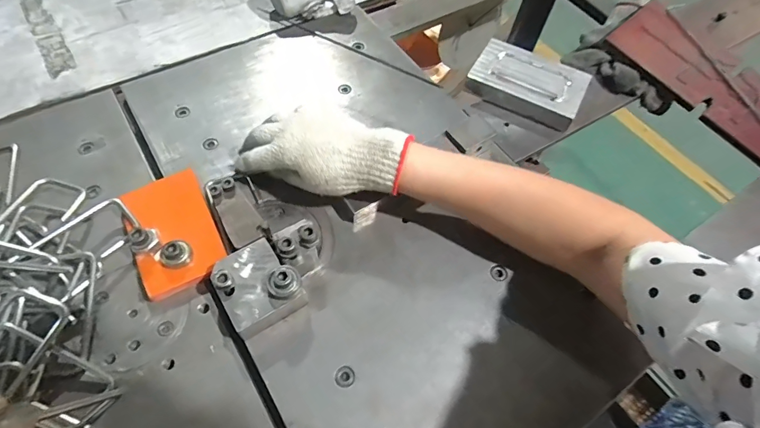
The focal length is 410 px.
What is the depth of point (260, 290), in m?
0.35
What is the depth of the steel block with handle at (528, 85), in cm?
54.0
